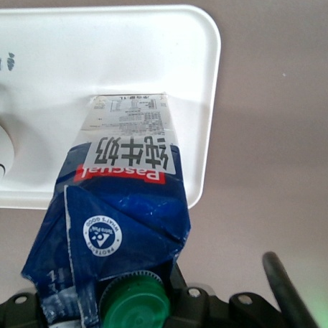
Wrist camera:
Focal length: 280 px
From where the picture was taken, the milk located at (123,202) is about 12.0cm away.
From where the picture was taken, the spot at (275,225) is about 36.7cm away.
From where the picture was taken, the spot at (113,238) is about 11.6cm away.
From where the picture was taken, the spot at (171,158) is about 15.6cm away.
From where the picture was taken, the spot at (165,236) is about 12.1cm away.
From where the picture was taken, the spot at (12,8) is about 23.0cm away.
